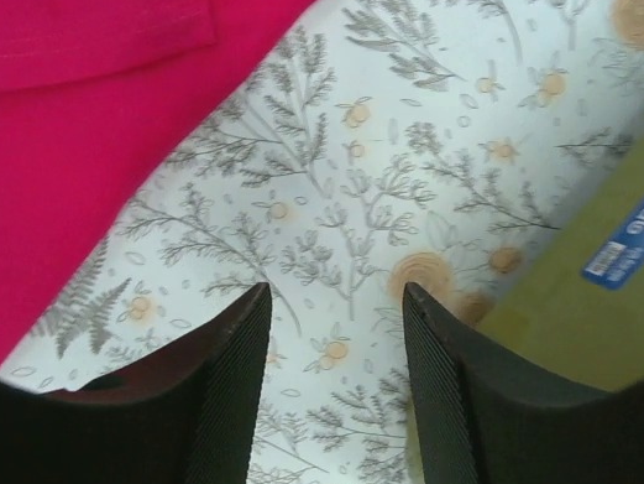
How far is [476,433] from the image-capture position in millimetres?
69

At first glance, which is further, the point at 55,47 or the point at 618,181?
the point at 618,181

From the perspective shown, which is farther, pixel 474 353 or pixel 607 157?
pixel 607 157

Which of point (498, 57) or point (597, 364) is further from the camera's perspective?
point (498, 57)

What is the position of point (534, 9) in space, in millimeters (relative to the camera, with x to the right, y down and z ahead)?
(118, -129, 260)

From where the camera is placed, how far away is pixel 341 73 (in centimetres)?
25.7

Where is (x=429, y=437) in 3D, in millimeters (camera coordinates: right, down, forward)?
(24, 43, 108)

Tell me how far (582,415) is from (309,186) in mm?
235

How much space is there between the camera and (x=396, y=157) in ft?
0.90

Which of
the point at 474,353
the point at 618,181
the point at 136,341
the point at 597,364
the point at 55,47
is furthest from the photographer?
the point at 136,341

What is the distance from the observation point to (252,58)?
0.24m

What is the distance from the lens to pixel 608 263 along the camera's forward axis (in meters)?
0.22

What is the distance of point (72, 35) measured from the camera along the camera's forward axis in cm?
23.0

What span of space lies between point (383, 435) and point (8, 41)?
30.4cm

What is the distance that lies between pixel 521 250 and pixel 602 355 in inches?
4.49

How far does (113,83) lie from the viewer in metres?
0.24

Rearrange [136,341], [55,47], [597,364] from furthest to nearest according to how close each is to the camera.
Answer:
[136,341], [55,47], [597,364]

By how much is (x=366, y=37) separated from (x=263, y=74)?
0.06m

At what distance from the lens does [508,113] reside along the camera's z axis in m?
0.27

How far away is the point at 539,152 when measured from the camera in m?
0.28

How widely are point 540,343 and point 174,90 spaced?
216 mm

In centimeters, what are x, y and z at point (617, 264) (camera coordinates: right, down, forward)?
(13.5, 1.0, 21.6)
